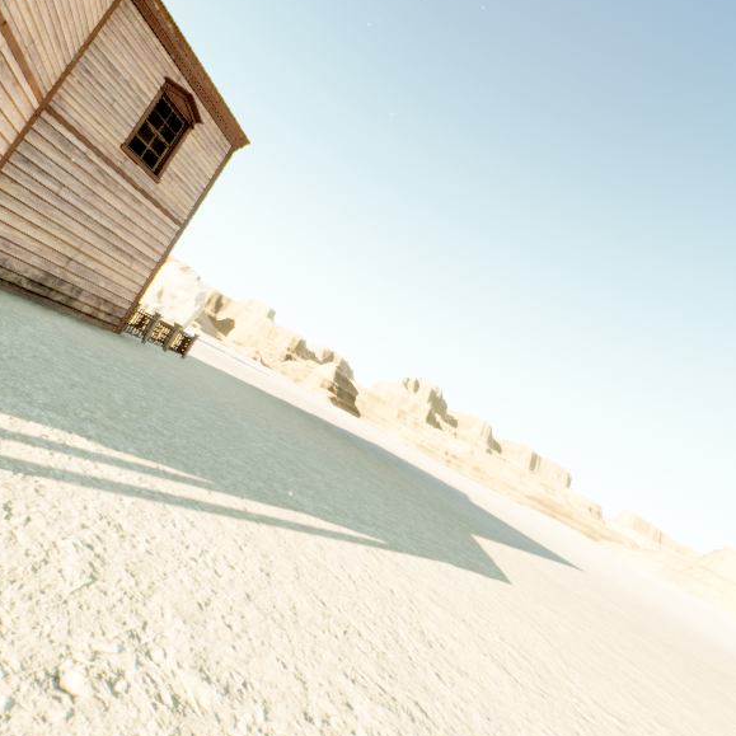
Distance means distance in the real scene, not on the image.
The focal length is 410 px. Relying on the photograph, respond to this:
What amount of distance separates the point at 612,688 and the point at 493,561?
142 inches

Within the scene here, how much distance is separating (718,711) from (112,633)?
7918mm

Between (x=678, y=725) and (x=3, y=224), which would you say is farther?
(x=3, y=224)

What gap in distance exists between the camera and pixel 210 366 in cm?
1813

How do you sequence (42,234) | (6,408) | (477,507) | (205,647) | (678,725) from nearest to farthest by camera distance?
1. (205,647)
2. (6,408)
3. (678,725)
4. (42,234)
5. (477,507)

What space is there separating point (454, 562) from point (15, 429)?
543 centimetres

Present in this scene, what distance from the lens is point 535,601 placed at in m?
6.23

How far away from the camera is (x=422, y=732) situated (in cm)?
206

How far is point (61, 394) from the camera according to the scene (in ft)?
14.0

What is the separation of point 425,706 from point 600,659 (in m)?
4.14

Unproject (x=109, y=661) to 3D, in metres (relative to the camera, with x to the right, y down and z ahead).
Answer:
(-0.97, 1.11, 1.57)

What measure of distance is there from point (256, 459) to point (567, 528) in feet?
291

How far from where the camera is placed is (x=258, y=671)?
190 cm

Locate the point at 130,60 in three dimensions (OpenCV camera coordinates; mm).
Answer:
(-5253, -6805, 9134)

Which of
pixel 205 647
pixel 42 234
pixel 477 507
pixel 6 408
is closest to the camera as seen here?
pixel 205 647

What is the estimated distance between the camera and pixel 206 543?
2806mm

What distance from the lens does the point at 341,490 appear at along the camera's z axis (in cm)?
686

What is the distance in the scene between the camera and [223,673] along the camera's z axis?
179 centimetres

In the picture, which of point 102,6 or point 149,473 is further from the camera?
point 102,6

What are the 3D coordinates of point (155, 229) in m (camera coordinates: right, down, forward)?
(-5.94, -3.88, 11.55)

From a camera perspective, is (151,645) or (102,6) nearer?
(151,645)

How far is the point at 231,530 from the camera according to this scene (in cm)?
320

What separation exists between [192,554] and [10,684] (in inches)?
50.3
